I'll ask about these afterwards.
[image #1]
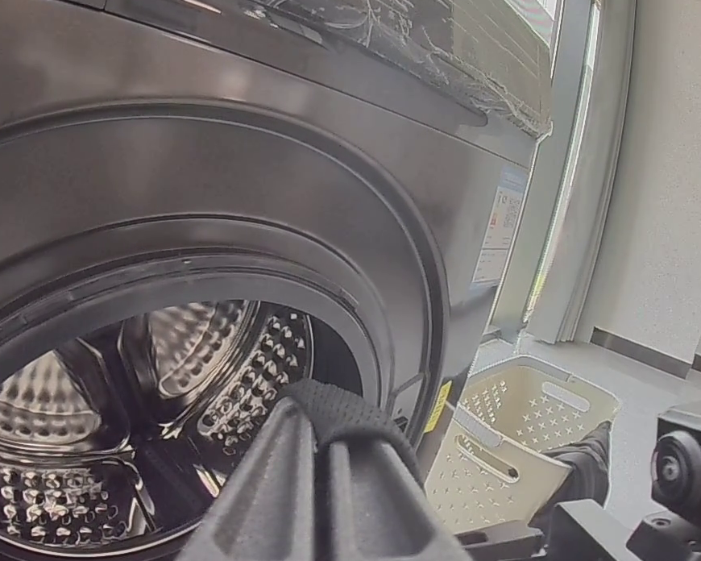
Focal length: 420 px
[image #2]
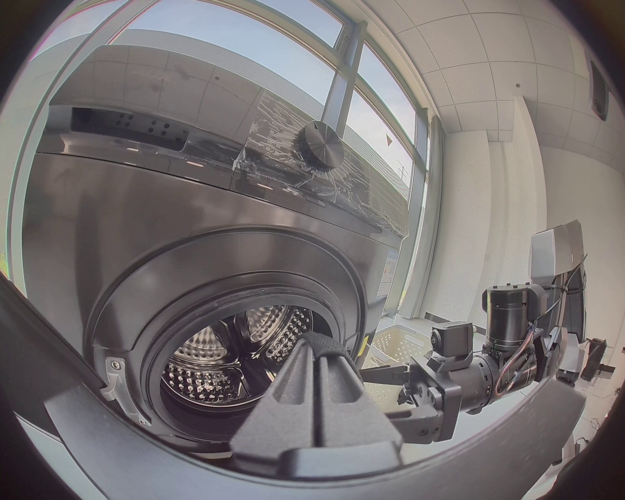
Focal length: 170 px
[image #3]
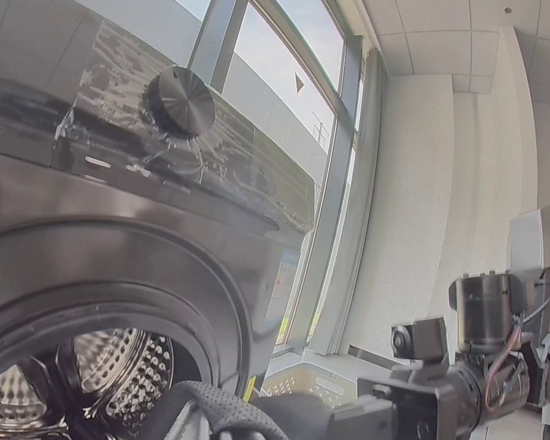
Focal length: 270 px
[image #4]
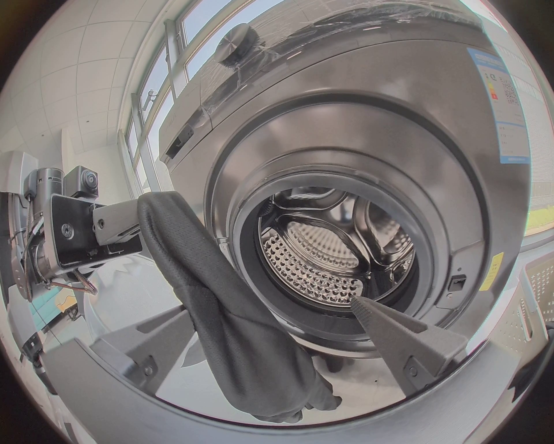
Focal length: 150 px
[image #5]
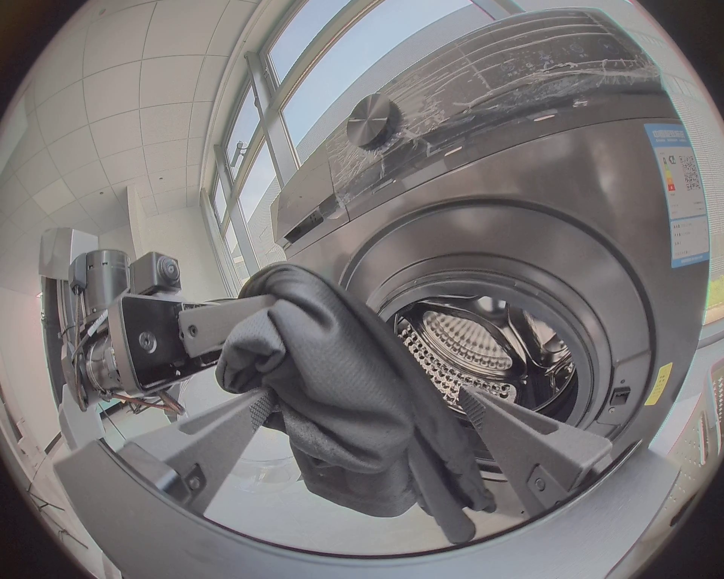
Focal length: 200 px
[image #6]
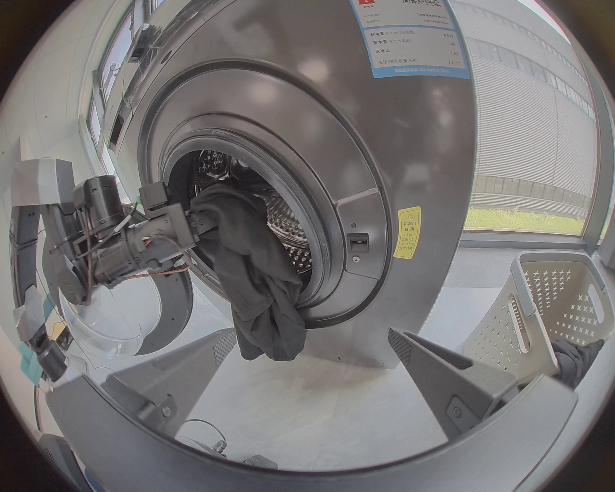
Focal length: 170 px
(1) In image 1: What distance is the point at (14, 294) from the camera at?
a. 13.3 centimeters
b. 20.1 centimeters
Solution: a
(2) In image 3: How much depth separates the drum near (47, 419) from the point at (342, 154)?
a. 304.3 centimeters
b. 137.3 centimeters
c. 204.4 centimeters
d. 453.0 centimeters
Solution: c
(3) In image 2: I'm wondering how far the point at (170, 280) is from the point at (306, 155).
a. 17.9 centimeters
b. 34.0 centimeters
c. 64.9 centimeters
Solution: a
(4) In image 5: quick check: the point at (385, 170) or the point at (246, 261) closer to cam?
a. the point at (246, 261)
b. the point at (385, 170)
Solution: b
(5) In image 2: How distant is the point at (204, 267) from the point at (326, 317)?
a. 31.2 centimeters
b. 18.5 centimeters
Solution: b
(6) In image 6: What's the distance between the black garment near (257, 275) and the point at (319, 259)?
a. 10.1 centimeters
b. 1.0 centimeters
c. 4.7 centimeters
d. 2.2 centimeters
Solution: a
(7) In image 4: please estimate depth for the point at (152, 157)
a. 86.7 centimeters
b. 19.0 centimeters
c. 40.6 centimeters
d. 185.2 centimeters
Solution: d
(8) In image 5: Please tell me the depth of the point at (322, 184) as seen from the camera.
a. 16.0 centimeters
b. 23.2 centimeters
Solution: b
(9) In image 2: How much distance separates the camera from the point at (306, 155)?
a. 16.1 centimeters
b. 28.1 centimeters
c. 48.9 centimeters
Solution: a
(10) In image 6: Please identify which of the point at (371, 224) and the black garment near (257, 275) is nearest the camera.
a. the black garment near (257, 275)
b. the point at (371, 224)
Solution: b
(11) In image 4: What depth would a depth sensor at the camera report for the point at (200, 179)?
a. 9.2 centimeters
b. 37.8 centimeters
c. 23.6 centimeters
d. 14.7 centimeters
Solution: c
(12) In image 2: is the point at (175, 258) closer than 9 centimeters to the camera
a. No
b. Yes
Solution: a
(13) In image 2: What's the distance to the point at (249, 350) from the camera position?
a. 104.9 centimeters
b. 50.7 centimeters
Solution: b
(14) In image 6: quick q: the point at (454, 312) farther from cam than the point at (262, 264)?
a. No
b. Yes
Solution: b
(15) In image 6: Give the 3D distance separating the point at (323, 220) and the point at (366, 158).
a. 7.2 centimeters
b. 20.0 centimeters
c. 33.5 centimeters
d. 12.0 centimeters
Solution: a
